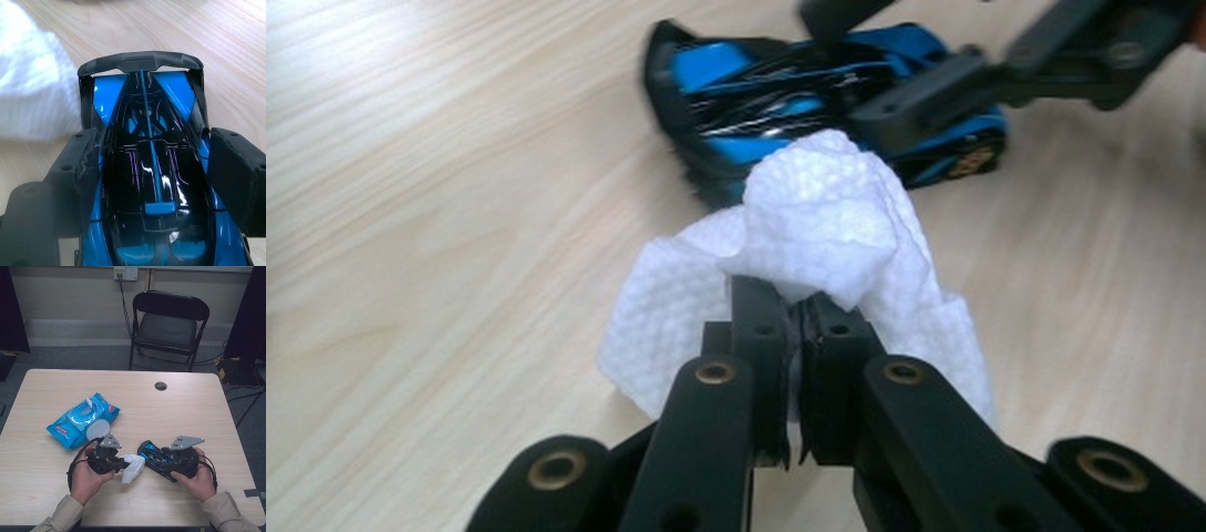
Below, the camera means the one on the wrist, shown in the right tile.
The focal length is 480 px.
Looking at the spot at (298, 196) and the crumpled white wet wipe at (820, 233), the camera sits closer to the crumpled white wet wipe at (820, 233).
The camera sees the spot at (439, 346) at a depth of 130 mm.
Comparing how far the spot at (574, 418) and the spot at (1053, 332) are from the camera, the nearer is the spot at (574, 418).
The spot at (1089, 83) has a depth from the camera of 129 mm.
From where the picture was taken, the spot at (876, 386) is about 60 mm away.
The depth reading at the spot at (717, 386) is 61 mm.
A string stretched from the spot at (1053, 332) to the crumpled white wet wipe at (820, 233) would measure 134 mm.
